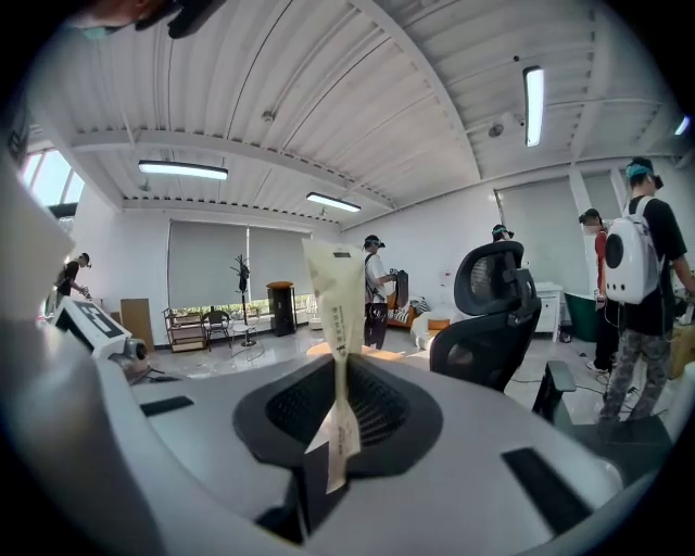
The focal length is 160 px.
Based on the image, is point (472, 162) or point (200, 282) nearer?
point (472, 162)

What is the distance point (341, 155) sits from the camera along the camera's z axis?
201.5cm

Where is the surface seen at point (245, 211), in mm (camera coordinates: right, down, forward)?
(-2238, -1421, 3173)

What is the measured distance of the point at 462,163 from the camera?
6.572 ft

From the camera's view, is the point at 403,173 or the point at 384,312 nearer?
the point at 384,312

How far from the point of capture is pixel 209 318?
8.514 ft

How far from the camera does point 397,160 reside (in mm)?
2122

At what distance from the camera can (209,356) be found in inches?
80.70

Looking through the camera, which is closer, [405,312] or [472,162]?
[472,162]

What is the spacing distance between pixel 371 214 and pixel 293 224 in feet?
6.705

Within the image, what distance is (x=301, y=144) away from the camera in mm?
1720

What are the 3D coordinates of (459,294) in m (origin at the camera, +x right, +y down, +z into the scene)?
(0.296, 0.052, 0.376)

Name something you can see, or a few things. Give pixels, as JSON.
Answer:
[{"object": "beige paper-wrapped toothbrush", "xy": [337, 304]}]

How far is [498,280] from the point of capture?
34.5cm

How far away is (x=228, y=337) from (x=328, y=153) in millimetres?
3700

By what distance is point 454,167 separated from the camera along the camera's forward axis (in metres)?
2.145

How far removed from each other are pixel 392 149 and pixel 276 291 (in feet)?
10.731

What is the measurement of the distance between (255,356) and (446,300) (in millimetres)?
3456
